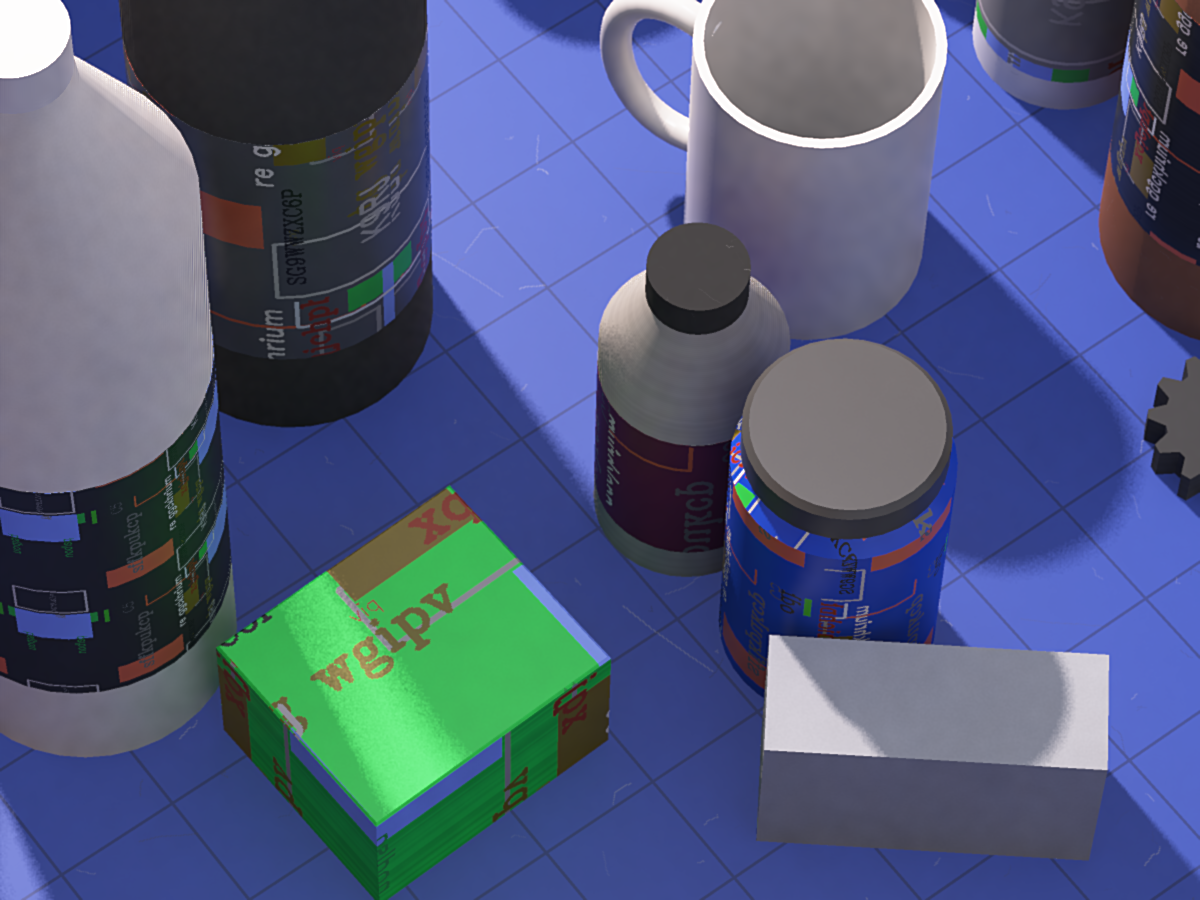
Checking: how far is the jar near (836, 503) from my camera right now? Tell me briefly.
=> It's 152 cm away.
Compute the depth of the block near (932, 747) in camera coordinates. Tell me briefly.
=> 155 cm from the camera.
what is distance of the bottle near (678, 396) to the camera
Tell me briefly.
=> Close to 156 cm.
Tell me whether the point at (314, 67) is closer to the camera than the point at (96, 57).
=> yes
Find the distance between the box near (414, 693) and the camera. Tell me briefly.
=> 156 cm, roughly.
